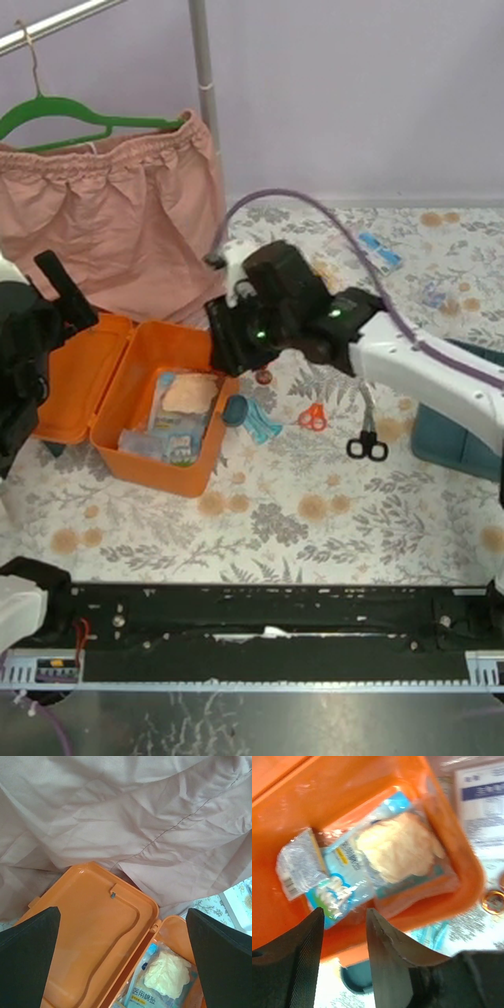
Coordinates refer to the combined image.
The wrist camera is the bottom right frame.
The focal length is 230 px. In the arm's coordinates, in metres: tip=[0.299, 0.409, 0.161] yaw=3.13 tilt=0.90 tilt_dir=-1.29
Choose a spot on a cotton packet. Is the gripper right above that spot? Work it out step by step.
Cotton packet: pixel (401, 848)
Spot straight below the gripper: (384, 896)
Gap right in the picture ≈ 0.020 m
Gap up in the picture ≈ 0.056 m
Picture right, in the arm's axes = (cos(yaw), sin(yaw)) = (cos(3.13), sin(3.13)) = (-1.000, 0.012)
Picture up, in the arm's axes = (-sin(yaw), cos(yaw)) = (-0.012, -1.000)
Move = gap right * picture right + gap up * picture up = 0.020 * (-1.000, 0.012) + 0.056 * (-0.012, -1.000) = (-0.021, -0.056) m
Target = tip + move = (0.299, 0.409) + (-0.021, -0.056) = (0.278, 0.353) m
Length of the move = sqrt((-0.021)^2 + (-0.056)^2) = 0.060 m
Lined up (within 0.02 m)? 0.060 >= 0.02, so no
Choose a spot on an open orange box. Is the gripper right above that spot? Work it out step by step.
Open orange box: pixel (252, 892)
Spot straight below the gripper: (384, 896)
Gap right in the picture ≈ -0.137 m
Gap up in the picture ≈ 0.006 m
Picture right, in the arm's axes = (cos(yaw), sin(yaw)) = (cos(3.13), sin(3.13)) = (-1.000, 0.012)
Picture up, in the arm's axes = (-sin(yaw), cos(yaw)) = (-0.012, -1.000)
Move = gap right * picture right + gap up * picture up = -0.137 * (-1.000, 0.012) + 0.006 * (-0.012, -1.000) = (0.137, -0.008) m
Target = tip + move = (0.299, 0.409) + (0.137, -0.008) = (0.436, 0.401) m
Length of the move = sqrt(0.137^2 + (-0.008)^2) = 0.137 m
Lined up (within 0.02 m)? 0.137 >= 0.02, so no
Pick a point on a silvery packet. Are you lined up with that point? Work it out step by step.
Silvery packet: pixel (299, 863)
Spot straight below the gripper: (384, 896)
Gap right in the picture ≈ -0.106 m
Gap up in the picture ≈ 0.041 m
Picture right, in the arm's axes = (cos(yaw), sin(yaw)) = (cos(3.13), sin(3.13)) = (-1.000, 0.012)
Picture up, in the arm's axes = (-sin(yaw), cos(yaw)) = (-0.012, -1.000)
Move = gap right * picture right + gap up * picture up = -0.106 * (-1.000, 0.012) + 0.041 * (-0.012, -1.000) = (0.106, -0.042) m
Target = tip + move = (0.299, 0.409) + (0.106, -0.042) = (0.405, 0.367) m
Length of the move = sqrt(0.106^2 + (-0.042)^2) = 0.114 m
Lined up (within 0.02 m)? 0.114 >= 0.02, so no
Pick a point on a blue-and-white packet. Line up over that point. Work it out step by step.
Blue-and-white packet: pixel (342, 893)
Spot straight below the gripper: (384, 896)
Gap right in the picture ≈ -0.053 m
Gap up in the picture ≈ 0.002 m
Picture right, in the arm's axes = (cos(yaw), sin(yaw)) = (cos(3.13), sin(3.13)) = (-1.000, 0.012)
Picture up, in the arm's axes = (-sin(yaw), cos(yaw)) = (-0.012, -1.000)
Move = gap right * picture right + gap up * picture up = -0.053 * (-1.000, 0.012) + 0.002 * (-0.012, -1.000) = (0.053, -0.003) m
Target = tip + move = (0.299, 0.409) + (0.053, -0.003) = (0.352, 0.406) m
Length of the move = sqrt(0.053^2 + (-0.003)^2) = 0.053 m
Lined up before moving (within 0.02 m)? 0.053 >= 0.02, so no
